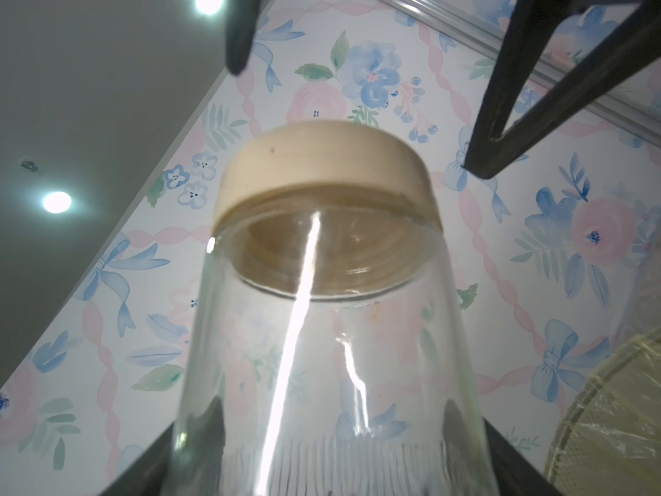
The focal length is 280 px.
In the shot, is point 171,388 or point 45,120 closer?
point 171,388

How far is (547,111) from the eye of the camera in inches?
3.50

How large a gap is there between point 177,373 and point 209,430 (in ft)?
1.731

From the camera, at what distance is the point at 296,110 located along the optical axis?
60.9 cm

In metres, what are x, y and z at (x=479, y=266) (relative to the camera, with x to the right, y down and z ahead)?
(0.298, 0.036, 0.543)

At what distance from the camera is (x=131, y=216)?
575 millimetres

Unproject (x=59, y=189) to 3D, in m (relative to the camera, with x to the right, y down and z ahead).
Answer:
(-1.286, -0.260, 1.366)

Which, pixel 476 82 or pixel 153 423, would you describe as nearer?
pixel 153 423

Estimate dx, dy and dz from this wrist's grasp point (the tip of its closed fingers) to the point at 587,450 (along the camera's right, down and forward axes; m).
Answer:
(0.184, 0.085, 0.097)

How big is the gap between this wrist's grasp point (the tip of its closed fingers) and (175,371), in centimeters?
53.7

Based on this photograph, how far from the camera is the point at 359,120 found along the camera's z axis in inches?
23.58

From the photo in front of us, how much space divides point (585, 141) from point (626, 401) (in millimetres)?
606

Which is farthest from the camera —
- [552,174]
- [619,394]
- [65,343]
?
[552,174]

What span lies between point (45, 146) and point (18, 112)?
142 millimetres

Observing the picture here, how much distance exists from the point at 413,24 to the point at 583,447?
2.447ft

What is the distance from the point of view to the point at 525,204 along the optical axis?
0.561 metres

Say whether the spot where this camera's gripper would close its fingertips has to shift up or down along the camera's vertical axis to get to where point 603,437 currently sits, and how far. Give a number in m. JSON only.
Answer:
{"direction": "down", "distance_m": 0.075}

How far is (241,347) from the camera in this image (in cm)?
13.1

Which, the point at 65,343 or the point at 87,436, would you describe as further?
the point at 65,343

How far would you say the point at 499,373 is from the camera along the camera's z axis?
1.657 feet

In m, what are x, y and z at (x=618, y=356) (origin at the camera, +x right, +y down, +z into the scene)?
(0.210, 0.074, 0.192)

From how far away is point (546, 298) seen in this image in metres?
0.527

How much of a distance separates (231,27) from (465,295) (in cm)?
56.2

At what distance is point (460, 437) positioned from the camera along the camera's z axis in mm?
79

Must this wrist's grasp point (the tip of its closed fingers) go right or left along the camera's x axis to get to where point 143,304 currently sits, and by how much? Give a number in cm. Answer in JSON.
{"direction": "left", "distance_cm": 36.1}

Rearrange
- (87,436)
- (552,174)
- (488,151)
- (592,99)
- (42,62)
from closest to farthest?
(592,99) → (488,151) → (87,436) → (552,174) → (42,62)

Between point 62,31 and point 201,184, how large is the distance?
124.8 centimetres
